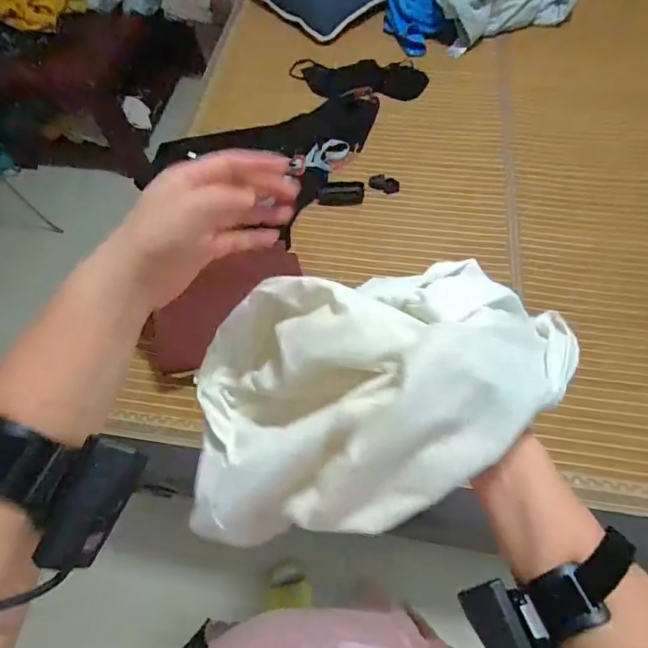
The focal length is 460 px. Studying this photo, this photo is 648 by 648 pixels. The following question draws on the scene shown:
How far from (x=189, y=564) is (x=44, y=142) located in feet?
5.051

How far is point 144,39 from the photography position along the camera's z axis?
5.153 ft

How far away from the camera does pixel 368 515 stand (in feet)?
1.058

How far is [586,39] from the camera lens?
1.275m

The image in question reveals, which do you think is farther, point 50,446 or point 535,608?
point 535,608

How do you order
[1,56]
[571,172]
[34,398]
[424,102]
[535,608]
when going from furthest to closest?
[1,56]
[424,102]
[571,172]
[535,608]
[34,398]

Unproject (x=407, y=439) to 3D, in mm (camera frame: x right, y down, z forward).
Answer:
(57, 78, 314)

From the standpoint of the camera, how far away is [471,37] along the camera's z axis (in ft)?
4.088

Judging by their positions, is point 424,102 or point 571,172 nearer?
point 571,172

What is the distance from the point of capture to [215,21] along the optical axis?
1601 mm

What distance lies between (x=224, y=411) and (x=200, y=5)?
65.71 inches

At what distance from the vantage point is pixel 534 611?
1.015 ft

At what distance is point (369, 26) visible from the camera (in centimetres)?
133.2

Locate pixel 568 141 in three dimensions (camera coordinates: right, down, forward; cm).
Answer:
(62.0, -46.4, 117.2)

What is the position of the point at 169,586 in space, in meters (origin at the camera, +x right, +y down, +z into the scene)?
(-0.248, 0.423, 0.744)

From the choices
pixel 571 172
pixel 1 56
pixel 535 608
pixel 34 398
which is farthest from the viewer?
pixel 1 56

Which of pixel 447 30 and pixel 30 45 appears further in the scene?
pixel 30 45

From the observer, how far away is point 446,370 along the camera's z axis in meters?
0.304

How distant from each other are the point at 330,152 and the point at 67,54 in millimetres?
1039

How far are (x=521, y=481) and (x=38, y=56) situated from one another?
1.833m

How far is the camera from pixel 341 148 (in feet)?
3.739

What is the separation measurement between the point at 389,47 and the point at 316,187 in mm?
516

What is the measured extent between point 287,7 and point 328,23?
0.130m
